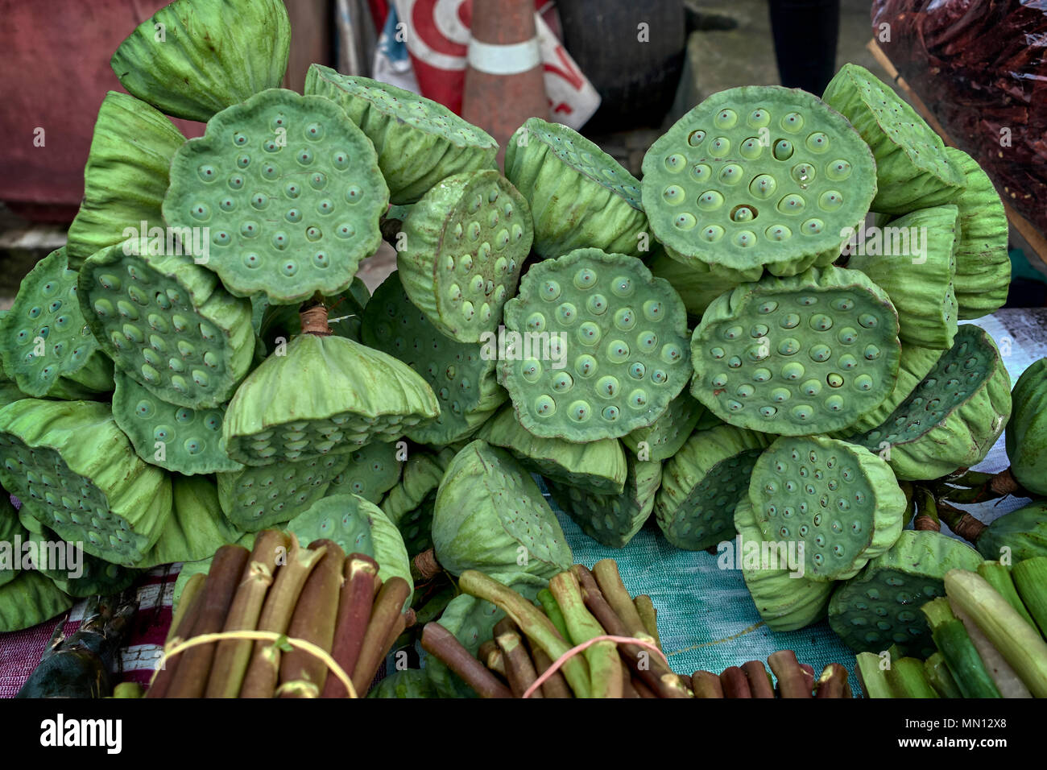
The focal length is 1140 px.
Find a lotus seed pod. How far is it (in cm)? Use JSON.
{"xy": [281, 197], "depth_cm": 55.2}
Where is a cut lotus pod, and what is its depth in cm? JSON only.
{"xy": [758, 182], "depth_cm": 57.5}
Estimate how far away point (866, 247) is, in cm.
60.5
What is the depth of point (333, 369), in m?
0.551
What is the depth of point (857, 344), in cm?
59.2
